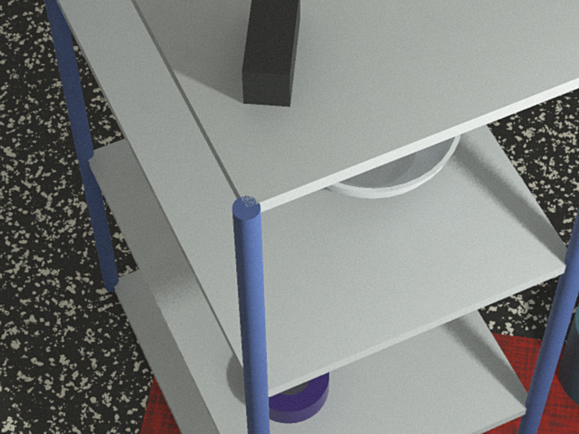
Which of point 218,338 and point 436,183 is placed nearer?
point 436,183

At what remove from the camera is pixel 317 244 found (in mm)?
970

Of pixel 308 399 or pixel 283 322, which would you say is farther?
pixel 308 399

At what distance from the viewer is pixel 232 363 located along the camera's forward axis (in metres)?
1.151

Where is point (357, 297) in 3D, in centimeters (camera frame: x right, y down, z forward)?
(4.1, 4.9, 94.9)

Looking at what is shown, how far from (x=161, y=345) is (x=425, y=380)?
1.053 ft

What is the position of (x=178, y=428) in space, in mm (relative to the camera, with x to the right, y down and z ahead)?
(-95, 180, 1352)

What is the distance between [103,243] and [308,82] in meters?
0.600

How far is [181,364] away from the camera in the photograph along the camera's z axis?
137.5cm

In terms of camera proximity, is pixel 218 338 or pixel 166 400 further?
pixel 166 400

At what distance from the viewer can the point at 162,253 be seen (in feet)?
3.941

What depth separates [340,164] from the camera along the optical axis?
2.490 ft

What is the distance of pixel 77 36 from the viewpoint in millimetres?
1058

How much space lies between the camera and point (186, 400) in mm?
1357

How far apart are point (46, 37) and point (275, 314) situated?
28.46 inches

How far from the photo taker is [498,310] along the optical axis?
55.68 inches

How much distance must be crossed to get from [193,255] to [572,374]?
0.488m
